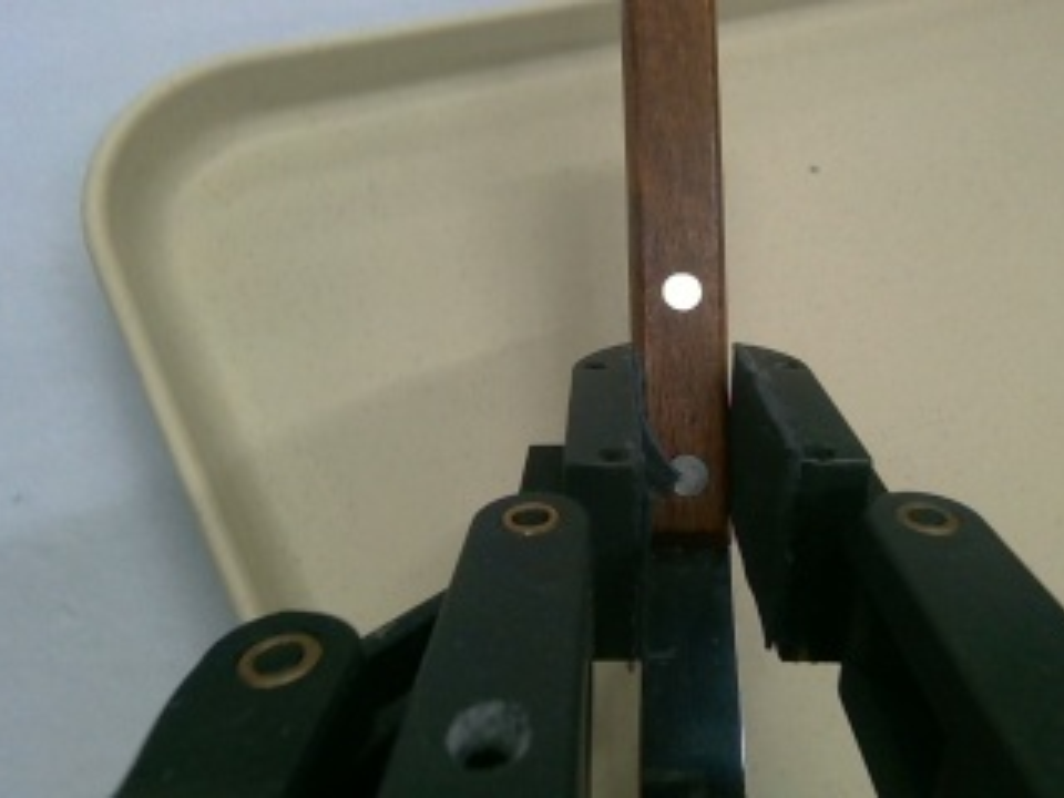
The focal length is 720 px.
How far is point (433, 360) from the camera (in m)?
0.13
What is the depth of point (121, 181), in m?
0.12
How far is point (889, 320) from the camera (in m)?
0.16
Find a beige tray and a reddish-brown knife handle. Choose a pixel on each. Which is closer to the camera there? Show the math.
Beige tray: pixel (1019, 171), depth ≈ 19.9 cm
Reddish-brown knife handle: pixel (673, 241), depth ≈ 10.0 cm
Compare the depths: 10.0 < 19.9
Answer: reddish-brown knife handle
